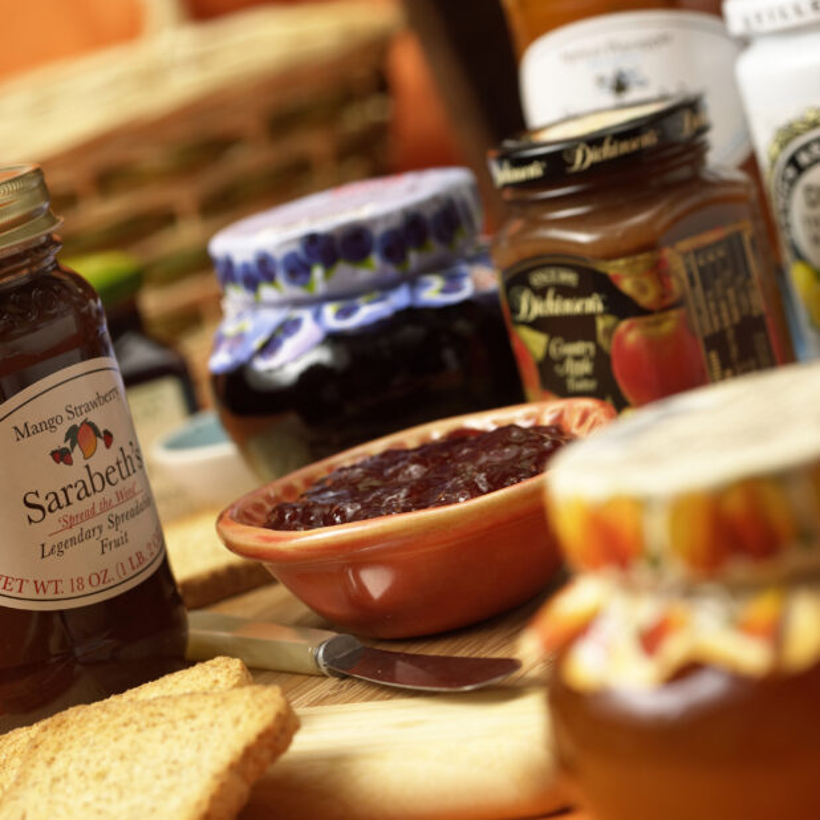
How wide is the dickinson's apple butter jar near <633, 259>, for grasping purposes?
~0.082 meters
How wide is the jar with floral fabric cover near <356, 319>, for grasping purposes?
~0.104 meters
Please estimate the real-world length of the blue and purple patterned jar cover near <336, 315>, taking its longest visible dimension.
~0.098 meters
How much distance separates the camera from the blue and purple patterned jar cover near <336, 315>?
~0.701 meters
